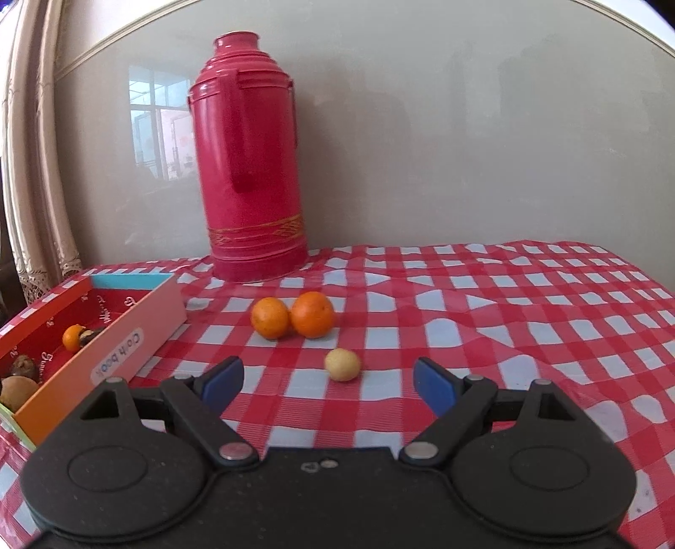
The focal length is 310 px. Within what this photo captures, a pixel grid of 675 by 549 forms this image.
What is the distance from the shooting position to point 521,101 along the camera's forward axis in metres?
0.366

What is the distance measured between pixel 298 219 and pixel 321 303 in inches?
7.30

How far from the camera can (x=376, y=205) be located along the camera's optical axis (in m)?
0.472

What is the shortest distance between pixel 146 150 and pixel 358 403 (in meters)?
0.563

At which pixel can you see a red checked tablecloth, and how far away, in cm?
[506,317], 25.4 cm

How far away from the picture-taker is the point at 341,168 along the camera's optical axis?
1.497 ft

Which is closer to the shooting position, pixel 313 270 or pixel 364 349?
pixel 364 349

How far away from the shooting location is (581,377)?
171 millimetres

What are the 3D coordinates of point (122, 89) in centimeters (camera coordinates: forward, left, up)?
(42.7, 40.6, 38.5)

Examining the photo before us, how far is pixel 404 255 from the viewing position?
43.2 cm

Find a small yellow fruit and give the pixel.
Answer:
[343, 364]

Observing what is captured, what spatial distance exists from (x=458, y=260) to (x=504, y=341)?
183mm

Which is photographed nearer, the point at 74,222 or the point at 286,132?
the point at 286,132

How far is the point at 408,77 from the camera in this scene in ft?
1.262

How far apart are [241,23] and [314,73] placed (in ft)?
0.547

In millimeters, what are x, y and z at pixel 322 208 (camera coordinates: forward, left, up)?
(484, 12, 121)

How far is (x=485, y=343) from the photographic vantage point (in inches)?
8.80

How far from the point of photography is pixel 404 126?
41.8 centimetres

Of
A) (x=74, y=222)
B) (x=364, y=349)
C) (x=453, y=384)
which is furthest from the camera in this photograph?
(x=74, y=222)
